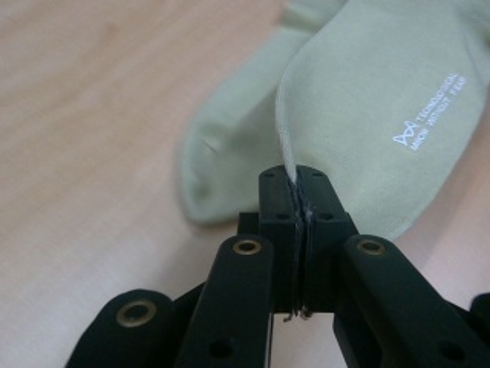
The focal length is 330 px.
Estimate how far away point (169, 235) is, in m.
0.155
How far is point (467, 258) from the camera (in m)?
0.157
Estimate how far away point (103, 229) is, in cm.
15.5
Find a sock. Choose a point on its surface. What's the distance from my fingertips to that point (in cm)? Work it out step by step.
Where the fingertips would meet: pixel (287, 206), depth ≈ 11.4 cm
Sock: pixel (392, 72), depth ≈ 14.2 cm
Ahead = object depth - fingertip depth = 14.2 - 11.4 = 2.8 cm
Right of the fingertips ≈ 4.8 cm
Down from the fingertips ≈ -5.5 cm
Distance = sqrt(ahead^2 + right^2 + down^2) = sqrt(2.8^2 + 4.8^2 + (-5.5)^2) = 7.8 cm
